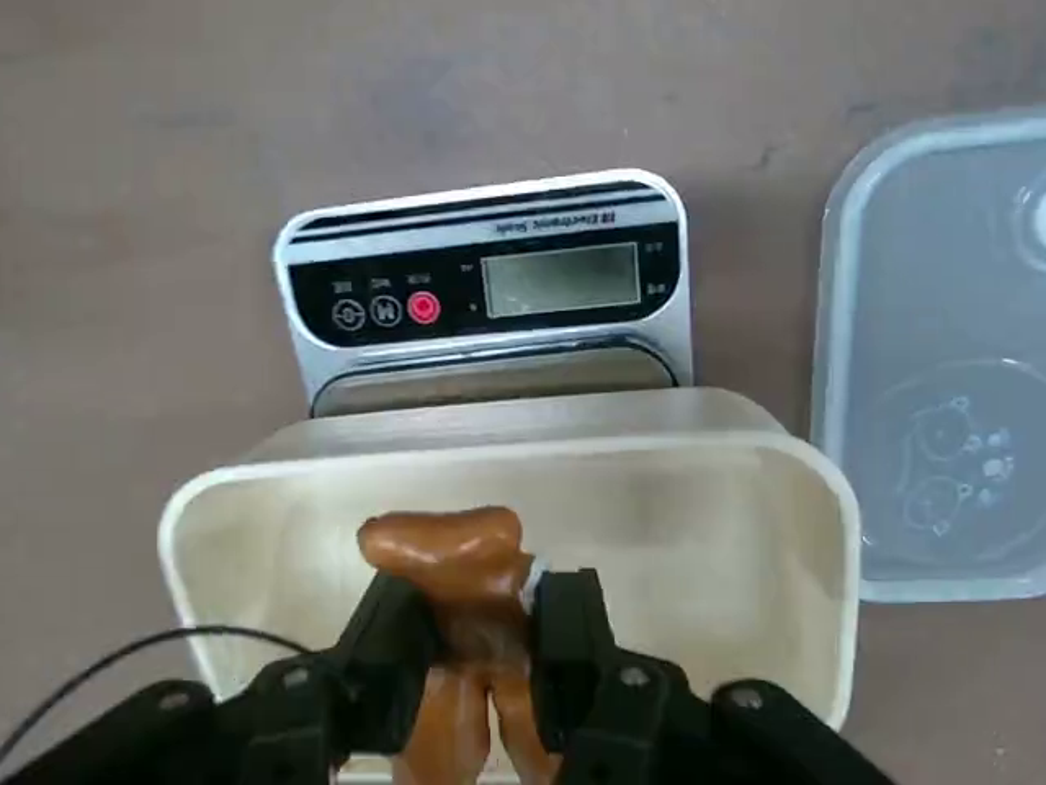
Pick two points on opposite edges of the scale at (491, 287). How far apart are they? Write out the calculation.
Real size ≈ 14.7 cm
Opposite edges: (284, 309), (687, 274)
Apparent size = √((687 - 284)² + (309 - 274)²) = 405 px
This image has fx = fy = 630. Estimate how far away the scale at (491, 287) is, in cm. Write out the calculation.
Distance from the camera = focal length · real size / apparent size = 630 · 14.7 / 405 = 22.9 cm
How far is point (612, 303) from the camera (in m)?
0.224
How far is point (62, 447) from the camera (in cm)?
28.5
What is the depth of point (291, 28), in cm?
21.6
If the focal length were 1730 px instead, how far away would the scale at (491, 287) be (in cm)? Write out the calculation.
Distance from the camera = focal length · real size / apparent size = 1730 · 14.7 / 405 = 62.8 cm
